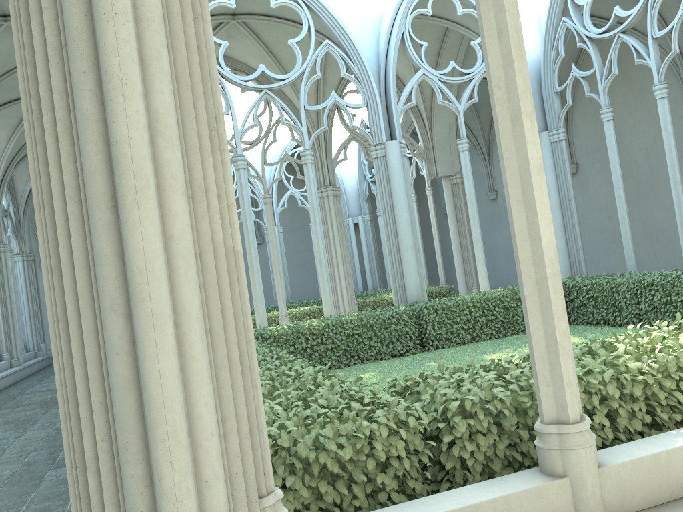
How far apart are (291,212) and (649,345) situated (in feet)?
84.3

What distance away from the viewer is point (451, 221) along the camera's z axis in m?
17.0

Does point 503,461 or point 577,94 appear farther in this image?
point 577,94

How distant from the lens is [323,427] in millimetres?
2941

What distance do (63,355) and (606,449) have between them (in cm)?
241

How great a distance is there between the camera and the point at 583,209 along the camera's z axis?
18182 mm

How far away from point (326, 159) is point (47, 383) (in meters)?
9.30

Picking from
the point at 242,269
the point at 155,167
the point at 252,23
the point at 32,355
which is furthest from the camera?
the point at 32,355

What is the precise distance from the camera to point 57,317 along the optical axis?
2061 millimetres

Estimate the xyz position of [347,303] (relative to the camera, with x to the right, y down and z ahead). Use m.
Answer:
(0.15, 1.27, 15.71)

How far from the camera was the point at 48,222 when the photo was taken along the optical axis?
2.06 metres

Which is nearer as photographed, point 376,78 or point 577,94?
point 376,78

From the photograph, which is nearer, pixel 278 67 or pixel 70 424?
pixel 70 424

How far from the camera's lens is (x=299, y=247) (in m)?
28.7

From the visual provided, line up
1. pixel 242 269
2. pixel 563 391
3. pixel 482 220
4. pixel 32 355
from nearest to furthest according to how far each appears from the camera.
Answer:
pixel 242 269 → pixel 563 391 → pixel 32 355 → pixel 482 220

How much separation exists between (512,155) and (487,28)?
587 millimetres

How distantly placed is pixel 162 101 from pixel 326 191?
1389cm

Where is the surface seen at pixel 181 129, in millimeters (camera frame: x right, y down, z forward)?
(-574, -452, 2115)

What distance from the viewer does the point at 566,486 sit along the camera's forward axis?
252cm

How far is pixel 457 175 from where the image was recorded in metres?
16.9

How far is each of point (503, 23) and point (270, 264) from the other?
71.4 ft

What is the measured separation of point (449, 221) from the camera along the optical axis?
56.1 feet

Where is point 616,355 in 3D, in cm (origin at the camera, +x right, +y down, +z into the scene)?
(164, 59, 353)
